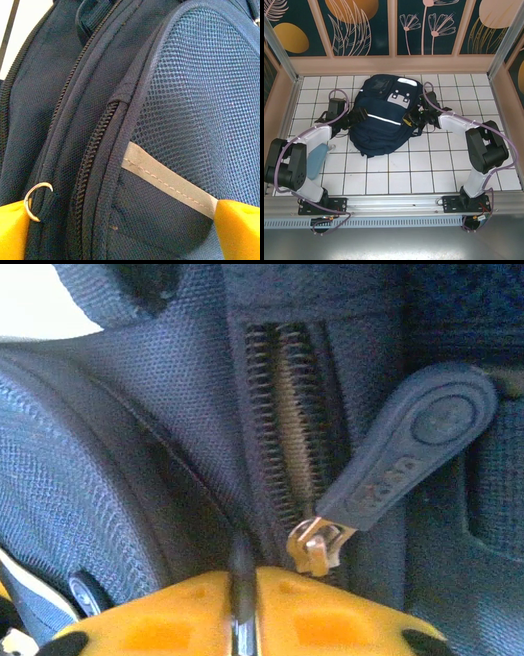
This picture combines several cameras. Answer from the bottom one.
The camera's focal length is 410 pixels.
The gripper's vertical error to the slider at <317, 546>, expressed in its own frame, is 2 centimeters up.
The gripper's vertical error to the zip teeth at <288, 421>, expressed in its own frame, is 4 centimeters up.
In camera coordinates, the slider at <317, 546> has a depth of 8 centimeters.
